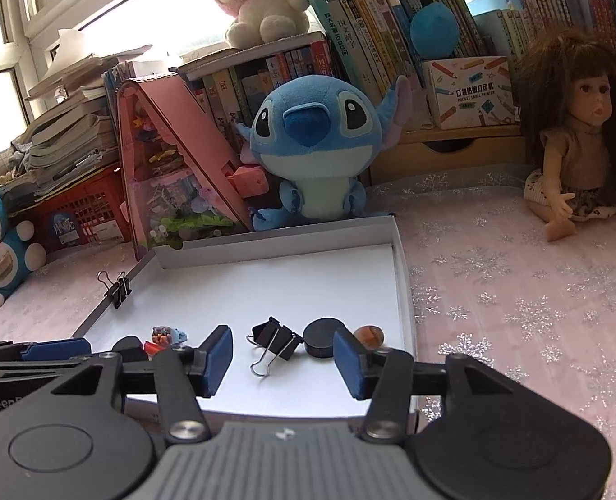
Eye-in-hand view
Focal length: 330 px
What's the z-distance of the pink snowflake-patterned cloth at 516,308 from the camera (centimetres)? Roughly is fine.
Around 23 cm
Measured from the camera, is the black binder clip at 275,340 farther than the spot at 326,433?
Yes
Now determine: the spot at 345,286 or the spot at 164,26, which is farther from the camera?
The spot at 164,26
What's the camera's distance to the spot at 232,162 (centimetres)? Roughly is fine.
Around 43 cm
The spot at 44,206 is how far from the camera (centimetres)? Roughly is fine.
Around 50 cm
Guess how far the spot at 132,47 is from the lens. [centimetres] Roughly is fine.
Around 45 cm
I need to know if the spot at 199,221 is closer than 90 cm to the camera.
Yes
